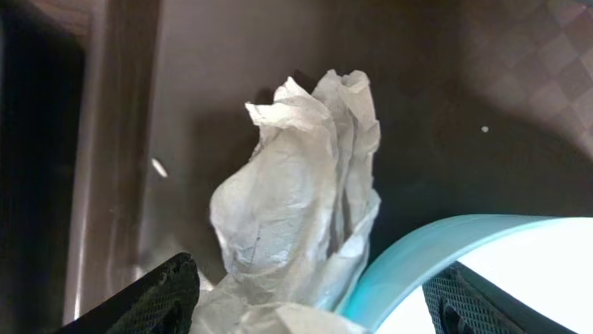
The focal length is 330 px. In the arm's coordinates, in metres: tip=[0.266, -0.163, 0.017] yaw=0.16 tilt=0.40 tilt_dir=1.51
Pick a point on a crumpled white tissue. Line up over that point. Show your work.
Crumpled white tissue: at (296, 204)
Spot straight below the gripper: (304, 269)
Gap right in the image ≈ -0.002 m
Gap up in the image ≈ 0.019 m
Image right, in the arm's axes = (cos(yaw), sin(yaw)) = (cos(0.16), sin(0.16)) = (0.987, 0.159)
Image up, in the arm's axes = (-sin(yaw), cos(yaw)) = (-0.159, 0.987)
Move = gap right · image right + gap up · image up = -0.002 · (0.987, 0.159) + 0.019 · (-0.159, 0.987) = (-0.005, 0.018) m
Target = tip + move = (0.266, -0.163) + (-0.005, 0.018) = (0.261, -0.145) m
Length of the move = √((-0.005)² + 0.018²) = 0.019 m
Lined up before moving (within 0.02 m)? 0.019 < 0.02, so yes
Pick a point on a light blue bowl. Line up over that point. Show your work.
Light blue bowl: at (435, 244)
Spot straight below the gripper: (304, 269)
Gap right in the image ≈ 0.040 m
Gap up in the image ≈ 0.008 m
Image right, in the arm's axes = (cos(yaw), sin(yaw)) = (cos(0.16), sin(0.16)) = (0.987, 0.159)
Image up, in the arm's axes = (-sin(yaw), cos(yaw)) = (-0.159, 0.987)
Move = gap right · image right + gap up · image up = 0.040 · (0.987, 0.159) + 0.008 · (-0.159, 0.987) = (0.038, 0.014) m
Target = tip + move = (0.266, -0.163) + (0.038, 0.014) = (0.304, -0.149) m
Length of the move = √(0.038² + 0.014²) = 0.040 m
Lined up before moving (within 0.02 m)? 0.040 ≥ 0.02, so no
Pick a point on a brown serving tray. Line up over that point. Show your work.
Brown serving tray: at (236, 54)
Spot straight below the gripper: (304, 269)
Gap right in the image ≈ -0.022 m
Gap up in the image ≈ 0.067 m
Image right, in the arm's axes = (cos(yaw), sin(yaw)) = (cos(0.16), sin(0.16)) = (0.987, 0.159)
Image up, in the arm's axes = (-sin(yaw), cos(yaw)) = (-0.159, 0.987)
Move = gap right · image right + gap up · image up = -0.022 · (0.987, 0.159) + 0.067 · (-0.159, 0.987) = (-0.032, 0.063) m
Target = tip + move = (0.266, -0.163) + (-0.032, 0.063) = (0.234, -0.100) m
Length of the move = √((-0.032)² + 0.063²) = 0.071 m
Lined up before moving (within 0.02 m)? 0.071 ≥ 0.02, so no
